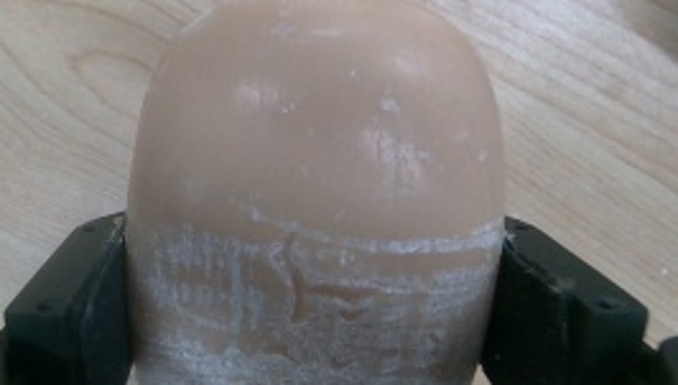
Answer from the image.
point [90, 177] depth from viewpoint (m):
0.125
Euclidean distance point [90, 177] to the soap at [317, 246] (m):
0.079
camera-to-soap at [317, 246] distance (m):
0.070
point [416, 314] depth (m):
0.077
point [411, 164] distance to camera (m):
0.071
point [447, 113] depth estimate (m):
0.073
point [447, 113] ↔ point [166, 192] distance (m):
0.037
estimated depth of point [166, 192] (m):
0.070
